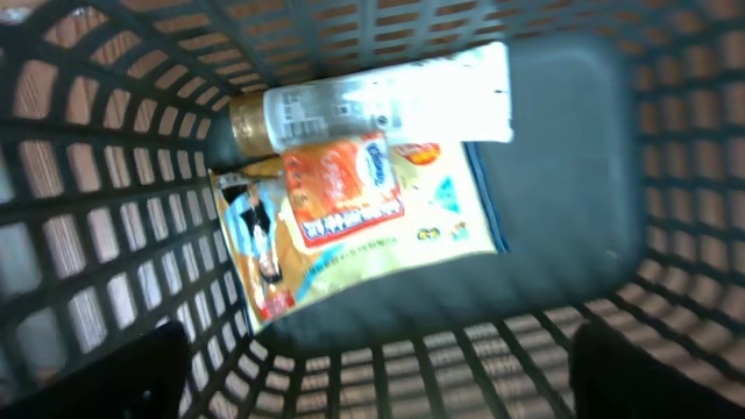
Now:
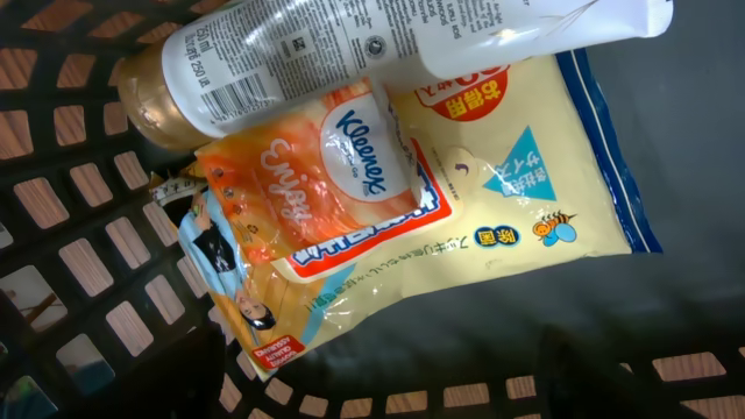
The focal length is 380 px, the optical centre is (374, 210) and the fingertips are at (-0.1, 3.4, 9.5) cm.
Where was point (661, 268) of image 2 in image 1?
[509, 267]
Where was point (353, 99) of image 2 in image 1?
[376, 138]
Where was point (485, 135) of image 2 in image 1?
[429, 174]
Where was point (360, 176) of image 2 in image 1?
[373, 176]
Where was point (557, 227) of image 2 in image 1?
[459, 230]
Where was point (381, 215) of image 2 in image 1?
[379, 199]
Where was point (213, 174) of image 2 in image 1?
[289, 163]
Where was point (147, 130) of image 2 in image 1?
[239, 137]
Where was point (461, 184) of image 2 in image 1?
[413, 198]
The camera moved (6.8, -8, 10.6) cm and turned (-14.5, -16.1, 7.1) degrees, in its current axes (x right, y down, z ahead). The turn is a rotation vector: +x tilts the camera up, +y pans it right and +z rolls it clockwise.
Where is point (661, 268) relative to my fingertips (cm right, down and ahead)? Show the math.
Match in image 1: (509, 267)
Lens distortion: small
With the camera's turn undone = (509, 267) rotated by (14.5, 16.1, -7.1) degrees = (648, 144)
Shift in y = 144 − 268 = -124 px
Pixels from centre = 144 − 210 = -66 px
Depth = (focal length × move down − pixels from centre × move ahead) / shift = (380 × (-8) − (-66) × 10.6) / (-124) = (-3040 − (-699.6)) / (-124) = -2340.4 / (-124) = 18.9 cm
Right of the camera ≈ 14.5 cm
Down from the camera ≈ 2.9 cm
From the fingertips = (right, down, depth) − fingertips = (14.5, 2.9, 18.9) − (-0.1, 3.4, 9.5) = (14.6, -0.5, 9.4) cm
Would closing now pinch that exact spot? no
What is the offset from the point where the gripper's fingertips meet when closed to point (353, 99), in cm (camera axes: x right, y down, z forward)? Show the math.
Match in image 1: (376, 138)
Lens distortion: small
With the camera's turn undone = (376, 138) rotated by (14.5, 16.1, -7.1) degrees = (474, 18)
Shift in x = 474 − 353 = 121 px
Pixels from centre = 474 − 374 = 100 px
Depth = (focal length × move right − pixels from centre × move ahead) / shift = (380 × 6.8 − 100 × 10.6) / 121 = (2584 − 1060) / 121 = 1524 / 121 = 12.6 cm
Right of the camera = (x − centre x) × depth / focal length = (353 − 374) × 12.6 / 380 = -0.7 cm
Down from the camera = (y − centre y) × depth / focal length = (99 − 210) × 12.6 / 380 = -3.7 cm
From the fingertips = (right, down, depth) − fingertips = (-0.7, -3.7, 12.6) − (-0.1, 3.4, 9.5) = (-0.6, -7.1, 3.1) cm
Would closing now pinch that exact spot? no
